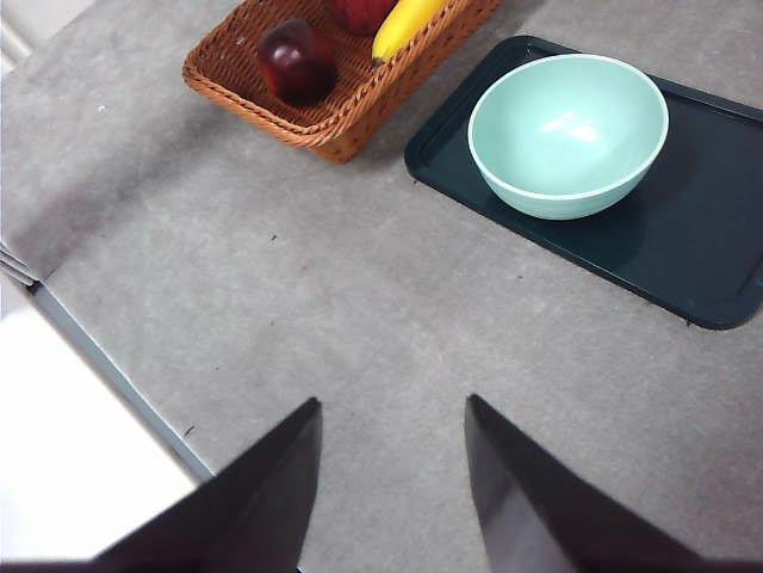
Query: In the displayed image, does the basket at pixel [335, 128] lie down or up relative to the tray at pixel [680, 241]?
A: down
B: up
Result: B
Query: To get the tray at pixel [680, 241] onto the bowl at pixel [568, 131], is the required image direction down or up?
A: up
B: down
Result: A
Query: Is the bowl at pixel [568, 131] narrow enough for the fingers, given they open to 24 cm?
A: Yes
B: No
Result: A
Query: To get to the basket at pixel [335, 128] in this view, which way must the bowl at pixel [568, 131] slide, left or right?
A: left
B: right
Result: A
